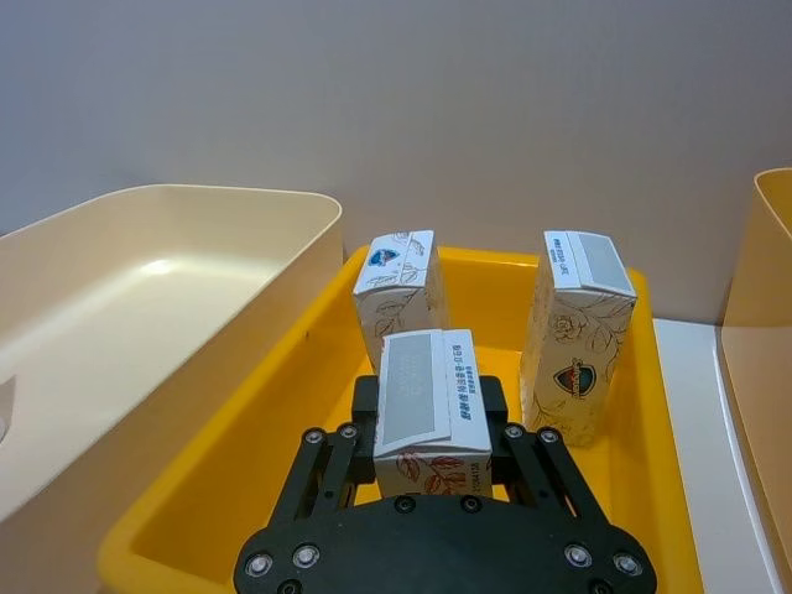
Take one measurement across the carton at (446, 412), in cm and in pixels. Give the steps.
True size: about 3.3 cm
Edge pixels: (379, 414), (484, 411)
Size in pixels = sqrt((484 - 379)^2 + (414 - 411)^2) = 105 px
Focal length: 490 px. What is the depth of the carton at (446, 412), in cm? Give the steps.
Distance from the camera = focal length * true size / size in pixels = 490 * 3.3 / 105 = 15.4 cm
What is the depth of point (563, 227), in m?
0.356
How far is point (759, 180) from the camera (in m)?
0.276
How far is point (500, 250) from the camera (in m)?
0.382
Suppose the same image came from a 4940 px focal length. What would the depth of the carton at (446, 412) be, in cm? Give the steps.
Distance from the camera = focal length * true size / size in pixels = 4940 * 3.3 / 105 = 155.3 cm
